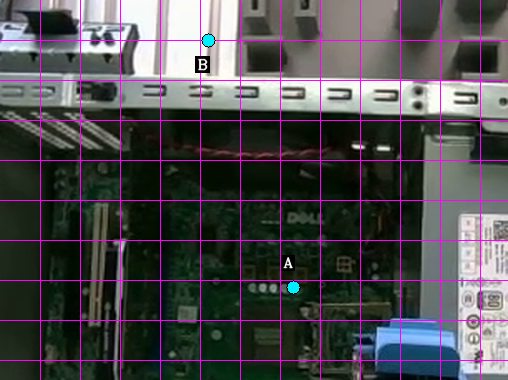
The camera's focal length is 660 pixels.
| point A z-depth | 44.9 centimetres |
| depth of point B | 51.9 centimetres |
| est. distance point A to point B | 19.8 centimetres |
